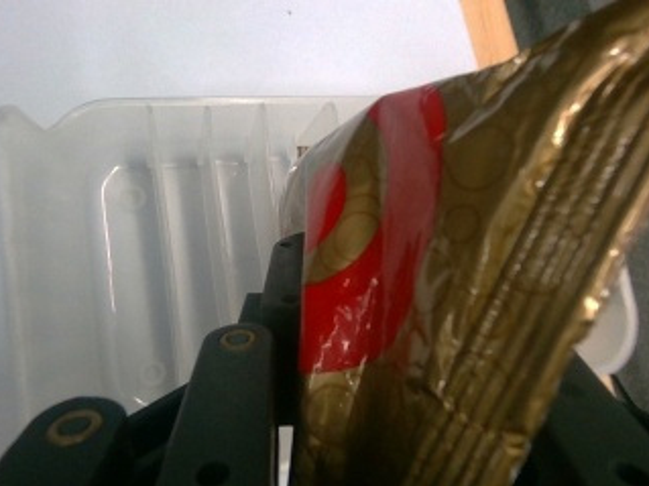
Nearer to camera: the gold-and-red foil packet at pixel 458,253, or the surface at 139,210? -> the gold-and-red foil packet at pixel 458,253
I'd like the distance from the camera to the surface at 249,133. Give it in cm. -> around 21.7 cm
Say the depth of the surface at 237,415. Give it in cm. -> around 6.2 cm
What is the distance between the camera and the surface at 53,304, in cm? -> around 20.6 cm
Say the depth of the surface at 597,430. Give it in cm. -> around 6.1 cm
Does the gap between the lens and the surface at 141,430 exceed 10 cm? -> no
